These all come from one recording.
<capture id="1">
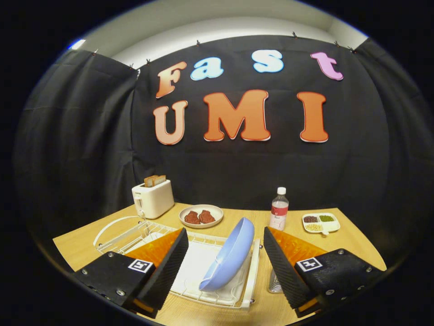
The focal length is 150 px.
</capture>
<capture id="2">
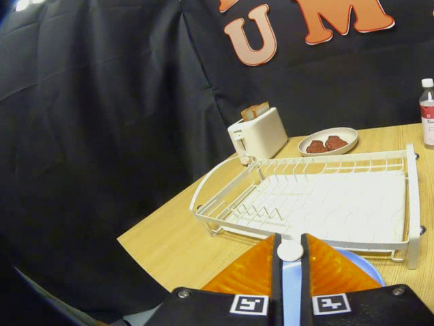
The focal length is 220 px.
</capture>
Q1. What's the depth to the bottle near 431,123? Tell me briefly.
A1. 31.1 cm from the camera.

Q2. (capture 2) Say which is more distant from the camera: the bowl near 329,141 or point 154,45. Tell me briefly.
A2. point 154,45

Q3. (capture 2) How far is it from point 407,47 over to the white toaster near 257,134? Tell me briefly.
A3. Best guess: 60.9 cm.

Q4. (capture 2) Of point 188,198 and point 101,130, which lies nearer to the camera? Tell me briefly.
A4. It looks like point 188,198 is nearer.

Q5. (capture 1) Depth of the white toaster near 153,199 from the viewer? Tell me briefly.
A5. Depth: 58.1 cm.

